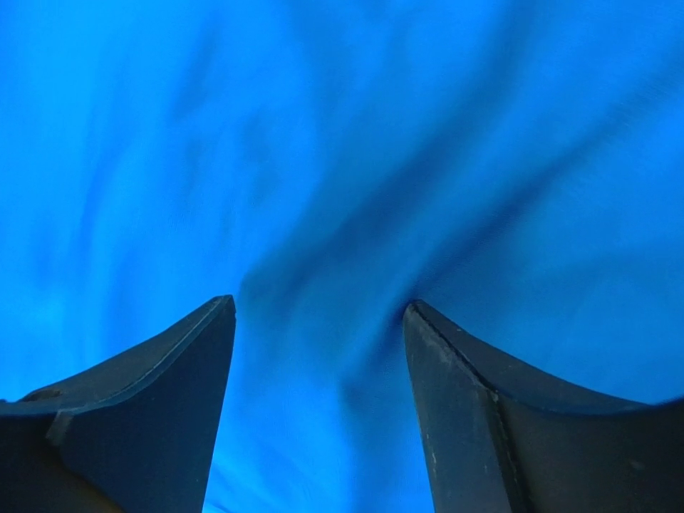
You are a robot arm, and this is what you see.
**From the wrist camera view, how far is the wrinkled napkin at (x=352, y=138) from the fingertips?**
~54 millimeters

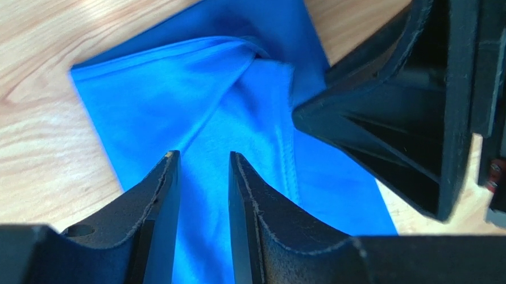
**From the wrist camera view, how far is the pucker at (x=261, y=57) from the fingertips?**
~82 millimeters

